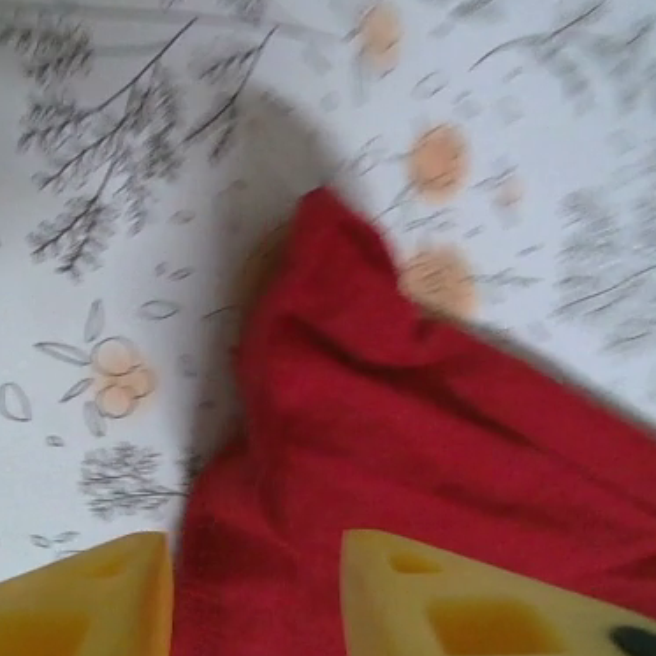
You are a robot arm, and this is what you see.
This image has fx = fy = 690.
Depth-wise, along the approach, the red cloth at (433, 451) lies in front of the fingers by 7.7 centimeters.
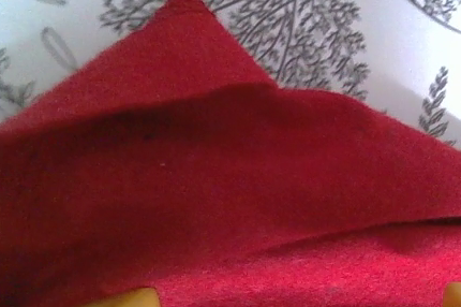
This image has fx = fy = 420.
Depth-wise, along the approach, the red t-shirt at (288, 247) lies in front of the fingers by 1.2 centimeters.
